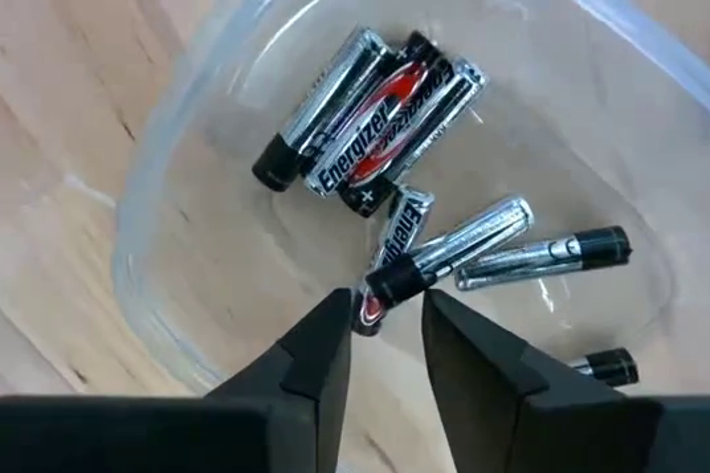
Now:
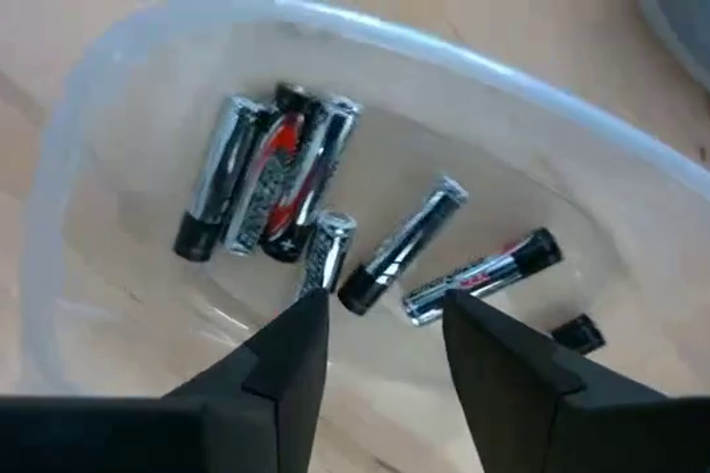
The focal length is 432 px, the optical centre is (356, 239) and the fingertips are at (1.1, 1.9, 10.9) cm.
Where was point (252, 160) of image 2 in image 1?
[361, 101]
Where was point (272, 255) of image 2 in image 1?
[348, 202]
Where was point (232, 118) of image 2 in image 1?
[357, 50]
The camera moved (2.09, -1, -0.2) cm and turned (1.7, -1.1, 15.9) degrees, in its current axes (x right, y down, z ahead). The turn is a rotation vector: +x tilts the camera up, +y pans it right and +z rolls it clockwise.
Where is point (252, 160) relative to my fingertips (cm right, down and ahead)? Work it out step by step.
In image 1: (361, 101)
Lens distortion: small
Without the rotation = (361, 101) rotated by (-1.7, 1.1, -15.9) degrees = (333, 118)
Shift in x = 333 − 252 = 81 px
Pixels from centre = 333 − 356 = -23 px
Depth = (focal length × move right − pixels from centre × move ahead) / shift = (432 × 2.09 − (-23) × (-0.2)) / 81 = (902.88 − 4.6) / 81 = 898.28 / 81 = 11.1 cm
Right of the camera = (x − centre x) × depth / focal length = (252 − 356) × 11.1 / 432 = -2.7 cm
Down from the camera = (y − centre y) × depth / focal length = (160 − 239) × 11.1 / 432 = -2.0 cm
From the fingertips = (right, down, depth) − fingertips = (-2.7, -2.0, 11.1) − (1.1, 1.9, 10.9) = (-3.8, -3.9, 0.2) cm
Between the fingers? no
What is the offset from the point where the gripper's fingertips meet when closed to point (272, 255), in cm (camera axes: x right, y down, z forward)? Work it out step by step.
In image 1: (348, 202)
Lens distortion: small
Without the rotation = (348, 202) rotated by (-1.7, 1.1, -15.9) degrees = (348, 217)
Shift in x = 348 − 272 = 76 px
Pixels from centre = 348 − 356 = -8 px
Depth = (focal length × move right − pixels from centre × move ahead) / shift = (432 × 2.09 − (-8) × (-0.2)) / 76 = (902.88 − 1.6) / 76 = 901.28 / 76 = 11.9 cm
Right of the camera = (x − centre x) × depth / focal length = (272 − 356) × 11.9 / 432 = -2.3 cm
Down from the camera = (y − centre y) × depth / focal length = (255 − 239) × 11.9 / 432 = 0.4 cm
From the fingertips = (right, down, depth) − fingertips = (-2.3, 0.4, 11.9) − (1.1, 1.9, 10.9) = (-3.4, -1.5, 1.0) cm
Between the fingers? maybe
